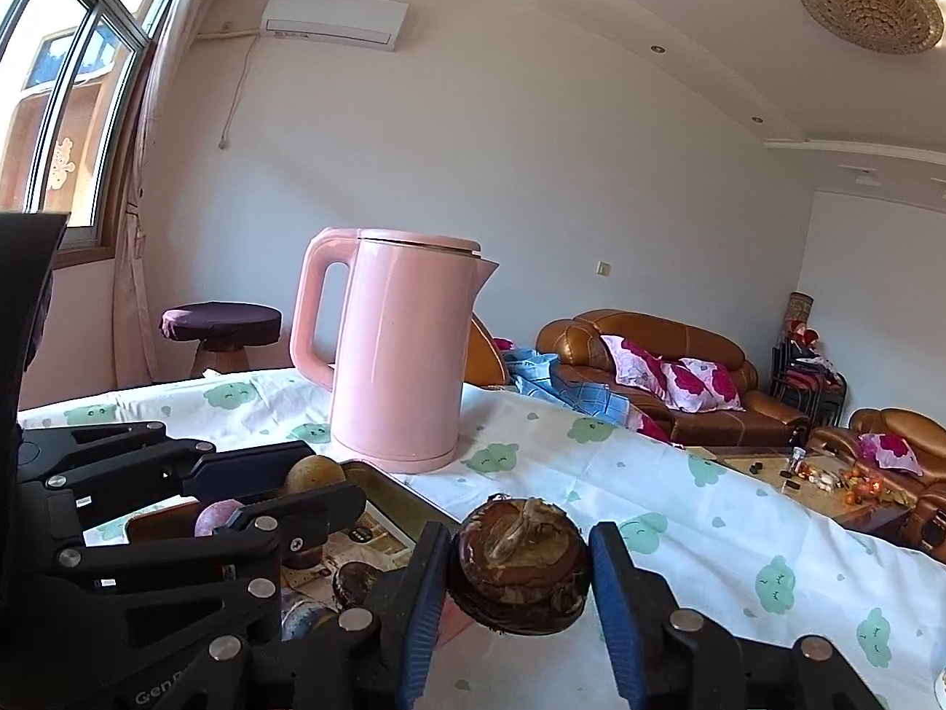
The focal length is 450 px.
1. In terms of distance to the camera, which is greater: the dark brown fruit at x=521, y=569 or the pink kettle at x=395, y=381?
The pink kettle.
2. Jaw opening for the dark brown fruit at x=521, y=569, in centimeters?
3.6 cm.
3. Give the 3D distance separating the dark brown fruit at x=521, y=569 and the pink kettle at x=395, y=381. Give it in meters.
0.329 m.
